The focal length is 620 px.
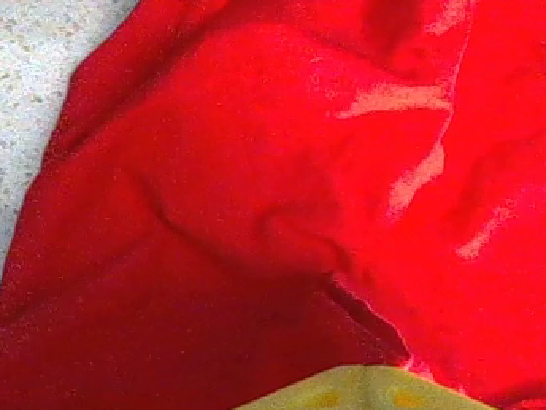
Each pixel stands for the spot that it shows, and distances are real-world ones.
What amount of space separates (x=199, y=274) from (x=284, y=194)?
0.051m

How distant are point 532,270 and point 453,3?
0.163 metres

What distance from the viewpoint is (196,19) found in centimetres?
27.2

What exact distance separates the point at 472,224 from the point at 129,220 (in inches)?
7.13

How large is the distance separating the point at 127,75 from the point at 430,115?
5.56 inches

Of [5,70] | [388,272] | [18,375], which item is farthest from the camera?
[388,272]

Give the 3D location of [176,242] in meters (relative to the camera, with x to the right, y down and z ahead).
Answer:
(-0.041, 0.016, 0.277)

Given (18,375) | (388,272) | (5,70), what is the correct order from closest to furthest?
(18,375) → (5,70) → (388,272)

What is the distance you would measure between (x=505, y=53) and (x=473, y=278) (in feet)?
0.453

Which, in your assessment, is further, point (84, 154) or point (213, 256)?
point (213, 256)

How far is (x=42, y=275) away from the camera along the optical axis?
0.255 m

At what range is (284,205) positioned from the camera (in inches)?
11.23

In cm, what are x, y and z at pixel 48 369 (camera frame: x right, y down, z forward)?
(-8.3, 6.1, 24.7)

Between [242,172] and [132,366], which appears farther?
[242,172]

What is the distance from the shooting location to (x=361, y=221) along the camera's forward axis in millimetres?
293

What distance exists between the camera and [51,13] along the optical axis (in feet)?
0.883

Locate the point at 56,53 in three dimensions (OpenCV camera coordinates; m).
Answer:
(-0.090, -0.064, 0.269)

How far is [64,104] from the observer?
0.266 m

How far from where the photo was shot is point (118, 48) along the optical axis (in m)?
0.270

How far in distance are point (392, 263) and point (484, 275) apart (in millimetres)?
61

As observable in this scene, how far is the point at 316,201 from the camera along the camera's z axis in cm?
28.8

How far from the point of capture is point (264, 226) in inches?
11.15
